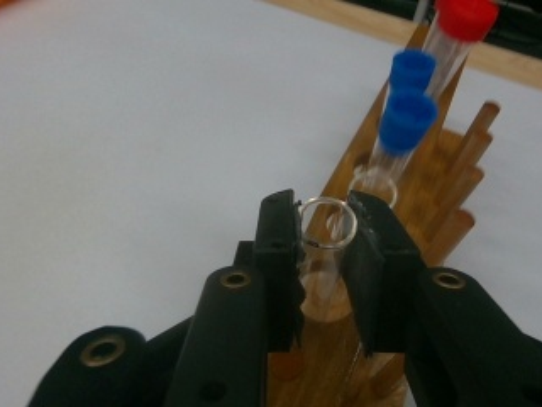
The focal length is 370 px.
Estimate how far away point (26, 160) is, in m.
0.264
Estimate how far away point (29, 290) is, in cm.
20.6
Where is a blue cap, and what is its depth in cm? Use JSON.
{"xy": [410, 111], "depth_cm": 12.7}
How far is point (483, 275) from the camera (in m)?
0.220
